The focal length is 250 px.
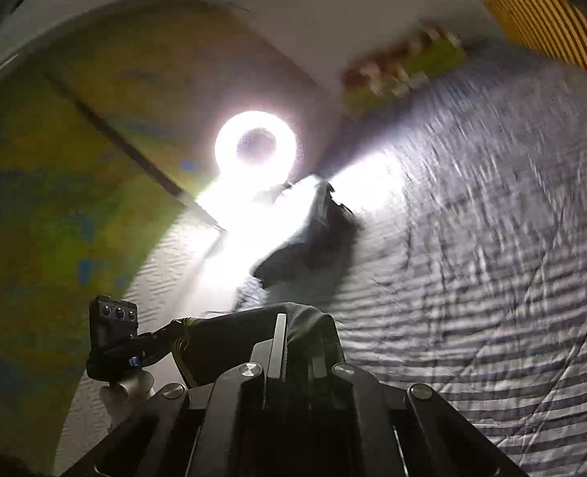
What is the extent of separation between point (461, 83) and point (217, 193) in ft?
3.491

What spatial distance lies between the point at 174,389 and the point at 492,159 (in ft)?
1.825

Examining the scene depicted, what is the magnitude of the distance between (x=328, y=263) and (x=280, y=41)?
1753 mm

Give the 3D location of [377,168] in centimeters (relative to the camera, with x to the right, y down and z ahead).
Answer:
(26.1, -22.1, 73.3)

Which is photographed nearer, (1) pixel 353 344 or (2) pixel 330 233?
(1) pixel 353 344

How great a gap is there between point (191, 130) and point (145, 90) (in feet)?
1.133

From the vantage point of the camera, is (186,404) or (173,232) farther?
(173,232)

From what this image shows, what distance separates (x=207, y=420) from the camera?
0.164 ft

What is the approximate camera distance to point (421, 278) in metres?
0.355

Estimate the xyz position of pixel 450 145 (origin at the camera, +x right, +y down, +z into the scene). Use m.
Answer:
(0.379, -0.234, 0.496)

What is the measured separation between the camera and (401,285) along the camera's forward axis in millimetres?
381

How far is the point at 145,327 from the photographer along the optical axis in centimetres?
68.6

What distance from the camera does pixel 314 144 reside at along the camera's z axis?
4.811 feet

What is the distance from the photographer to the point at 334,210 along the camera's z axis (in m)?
0.680

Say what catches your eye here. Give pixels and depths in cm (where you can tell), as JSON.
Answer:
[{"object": "ring light", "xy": [257, 146]}, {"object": "bed", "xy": [477, 259], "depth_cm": 28.7}, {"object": "dark pants", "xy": [231, 340]}]

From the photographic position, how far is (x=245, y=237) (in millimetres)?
1031

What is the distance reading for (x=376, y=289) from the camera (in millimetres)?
422

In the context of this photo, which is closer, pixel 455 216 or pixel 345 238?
pixel 455 216
